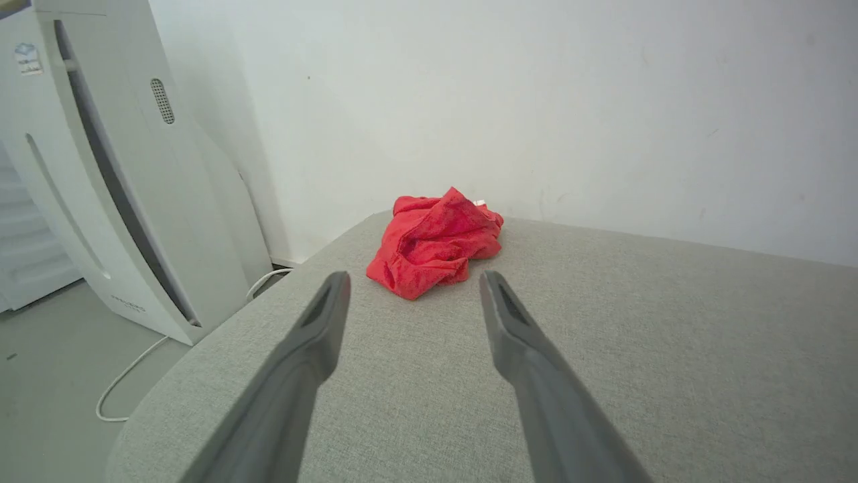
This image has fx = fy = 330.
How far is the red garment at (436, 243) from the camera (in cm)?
35.0
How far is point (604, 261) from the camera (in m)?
0.380
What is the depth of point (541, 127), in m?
0.599
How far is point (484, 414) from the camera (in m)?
0.227
